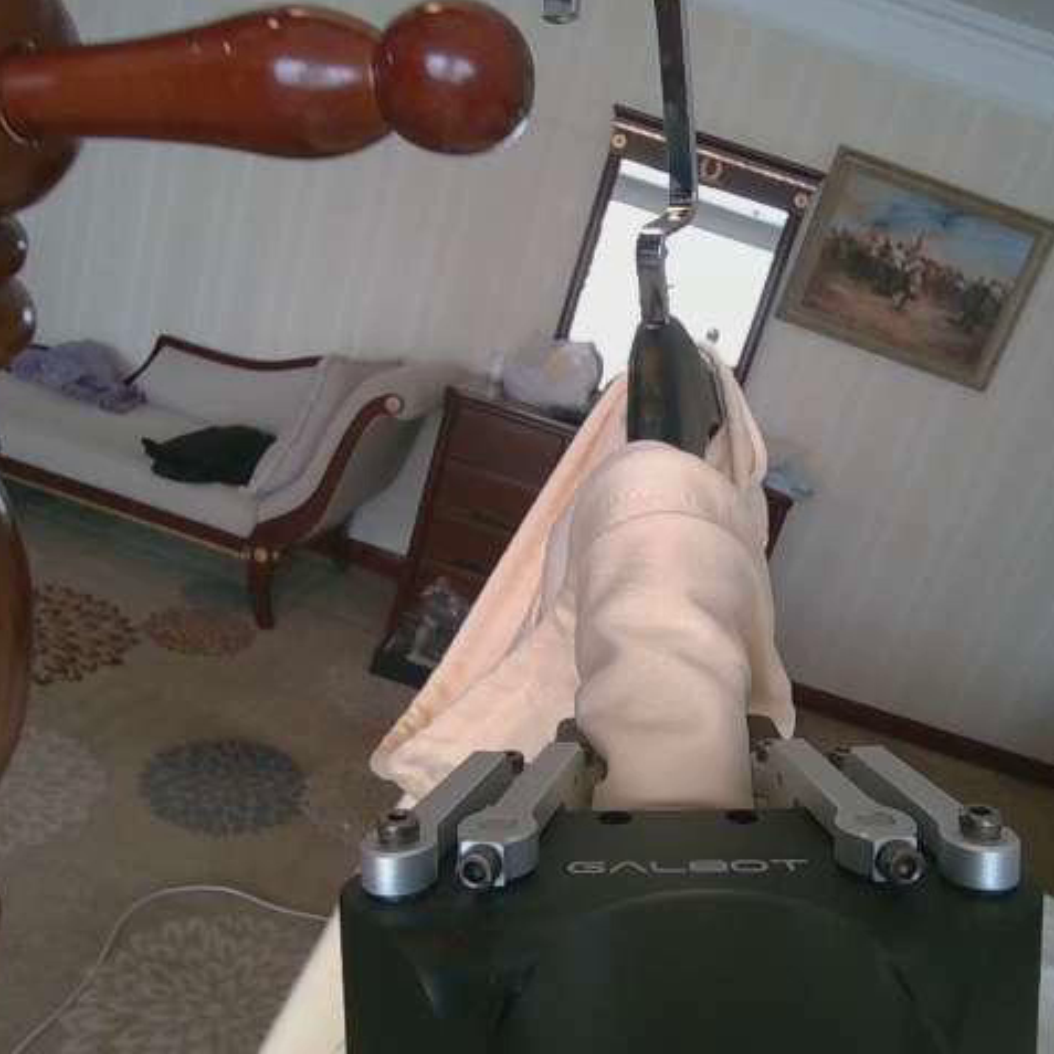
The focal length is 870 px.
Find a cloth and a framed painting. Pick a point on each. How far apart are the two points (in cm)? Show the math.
Cloth: at (82, 370), depth ≈ 306.5 cm
Framed painting: at (915, 270), depth ≈ 308.5 cm
Offset in the image plane ≈ 297.7 cm
Depth offset = 308.5 − 306.5 = 2.0 cm
Total distance = √(offset in the image plane² + depth offset²) = √(297.7² + 2.0²) = 297.7 cm
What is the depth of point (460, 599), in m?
2.927
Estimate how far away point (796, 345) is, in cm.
319.4
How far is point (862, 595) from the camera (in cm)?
343.1
